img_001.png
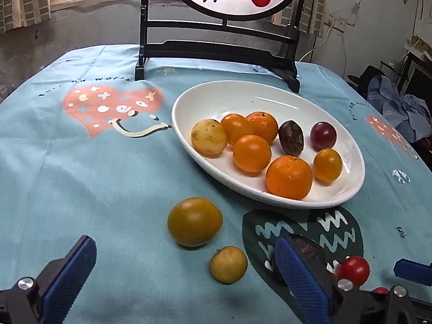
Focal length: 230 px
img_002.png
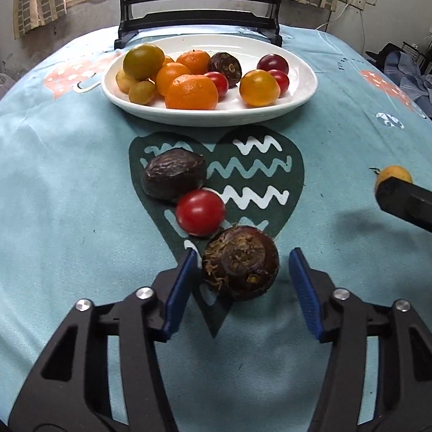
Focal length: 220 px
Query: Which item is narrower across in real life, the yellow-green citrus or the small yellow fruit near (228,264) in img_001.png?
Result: small yellow fruit
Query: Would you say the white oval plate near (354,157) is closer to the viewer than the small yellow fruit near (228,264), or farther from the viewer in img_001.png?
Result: farther
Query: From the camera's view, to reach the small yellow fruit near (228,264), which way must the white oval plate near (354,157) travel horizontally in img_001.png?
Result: left
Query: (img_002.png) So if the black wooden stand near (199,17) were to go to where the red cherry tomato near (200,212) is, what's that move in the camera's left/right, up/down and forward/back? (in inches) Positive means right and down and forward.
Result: (2.9, 16.2, -9.5)
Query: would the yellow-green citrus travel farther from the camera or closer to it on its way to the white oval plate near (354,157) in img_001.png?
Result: farther
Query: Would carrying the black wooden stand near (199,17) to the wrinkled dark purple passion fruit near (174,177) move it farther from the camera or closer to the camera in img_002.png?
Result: closer
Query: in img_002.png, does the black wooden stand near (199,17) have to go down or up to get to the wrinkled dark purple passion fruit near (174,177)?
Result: down
